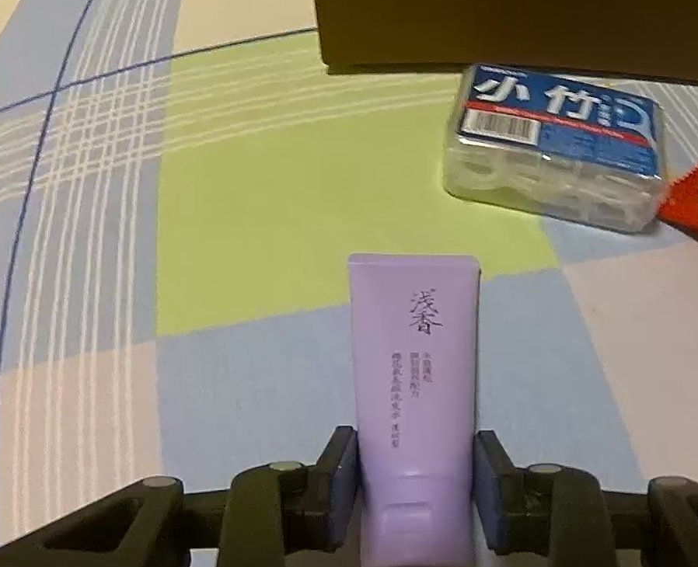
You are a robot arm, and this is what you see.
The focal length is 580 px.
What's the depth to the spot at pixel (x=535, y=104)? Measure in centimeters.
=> 20.8cm
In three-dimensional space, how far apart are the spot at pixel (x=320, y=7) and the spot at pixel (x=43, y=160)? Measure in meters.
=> 0.157m
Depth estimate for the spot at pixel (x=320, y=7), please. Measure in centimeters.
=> 24.1cm
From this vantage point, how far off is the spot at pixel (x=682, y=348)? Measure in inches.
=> 7.2in
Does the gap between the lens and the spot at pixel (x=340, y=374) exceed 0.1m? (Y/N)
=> Y
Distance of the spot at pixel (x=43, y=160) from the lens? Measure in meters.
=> 0.265m
